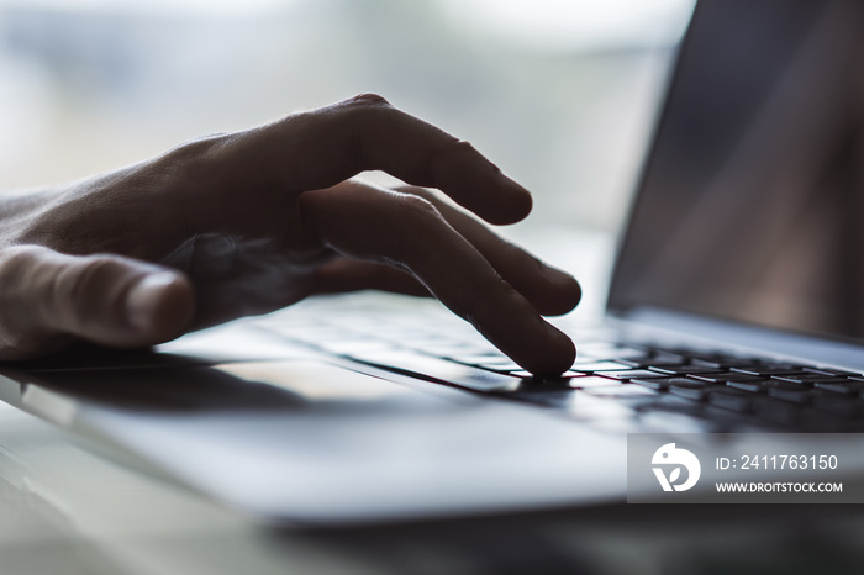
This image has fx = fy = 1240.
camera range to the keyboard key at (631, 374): 27 centimeters
